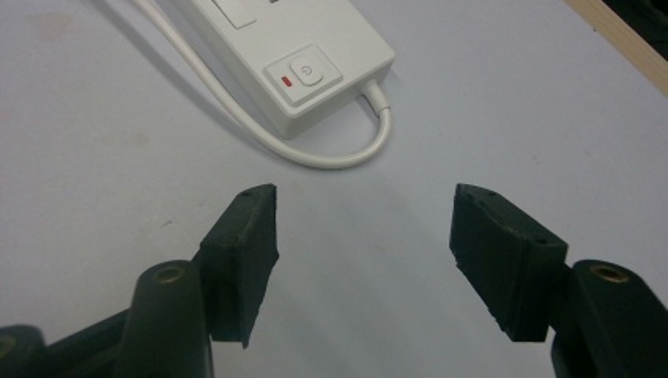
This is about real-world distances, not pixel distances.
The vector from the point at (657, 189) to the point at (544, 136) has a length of 4.0 inches.
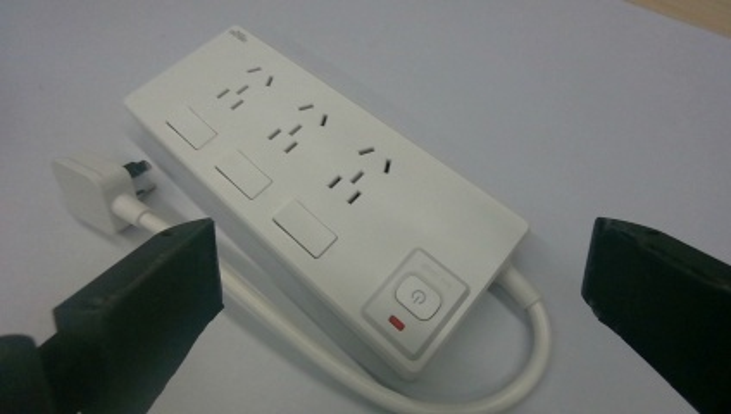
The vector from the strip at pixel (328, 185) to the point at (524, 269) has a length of 4.1 inches.
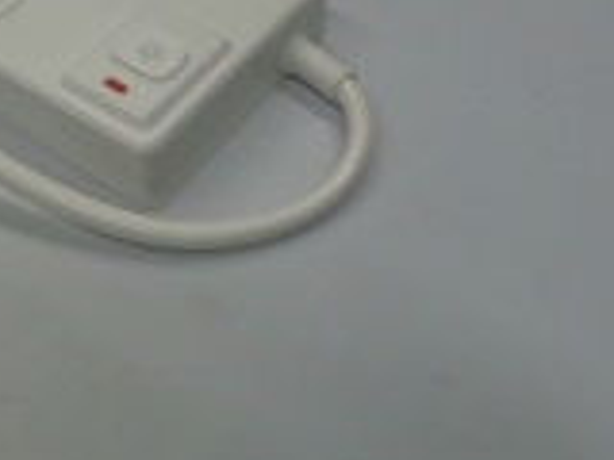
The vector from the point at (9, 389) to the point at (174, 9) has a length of 4.3 inches.
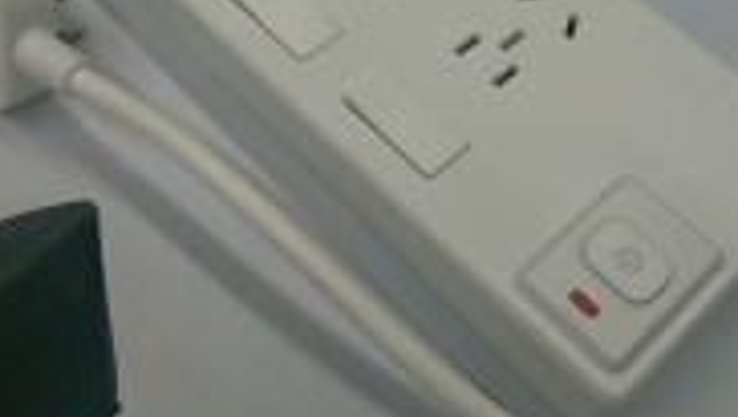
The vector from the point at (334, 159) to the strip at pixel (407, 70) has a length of 1.1 inches.
